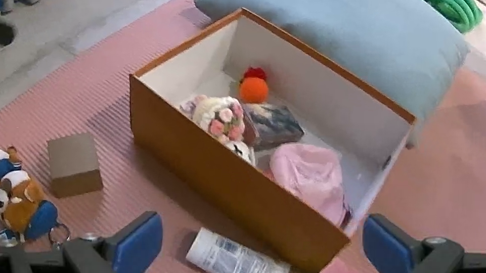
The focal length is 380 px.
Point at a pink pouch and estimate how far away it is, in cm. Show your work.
Position in the image: (308, 171)
Opposite edges: (278, 147), (343, 194)
Apparent size = √((343 − 278)² + (194 − 147)²) = 80 px
Real size ≈ 10.2 cm
Depth = focal length × real size / apparent size = 380 × 10.2 / 80 = 48.4 cm
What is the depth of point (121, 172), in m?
0.441
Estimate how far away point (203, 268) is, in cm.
37.8
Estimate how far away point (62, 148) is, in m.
0.385
